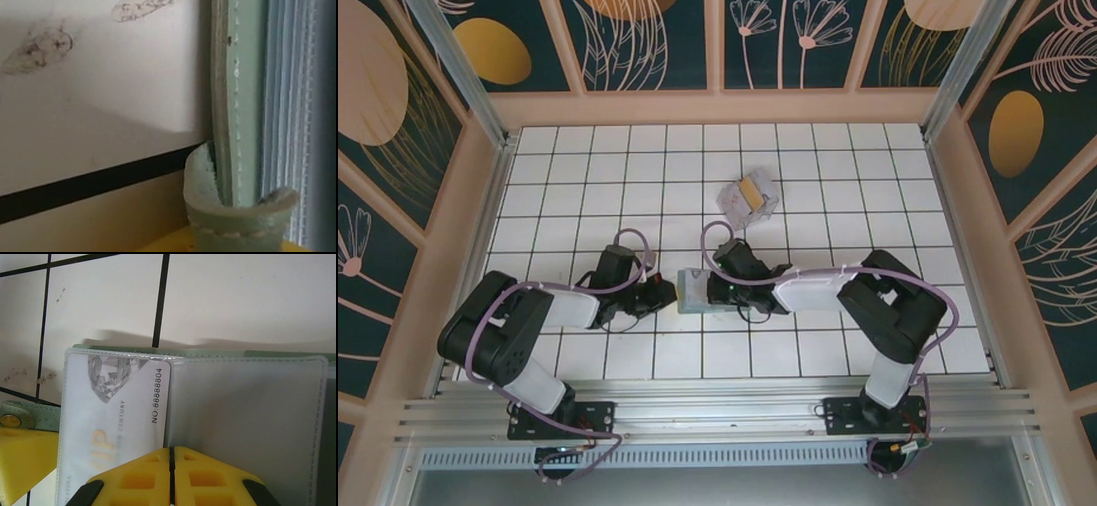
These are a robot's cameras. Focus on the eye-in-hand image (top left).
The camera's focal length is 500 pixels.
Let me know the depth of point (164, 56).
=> 8.4 centimeters from the camera.
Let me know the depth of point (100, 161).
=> 8.0 centimeters from the camera.
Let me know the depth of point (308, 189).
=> 9.8 centimeters from the camera.
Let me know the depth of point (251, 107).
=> 9.2 centimeters from the camera.
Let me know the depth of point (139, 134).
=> 8.4 centimeters from the camera.
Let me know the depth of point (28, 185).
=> 7.3 centimeters from the camera.
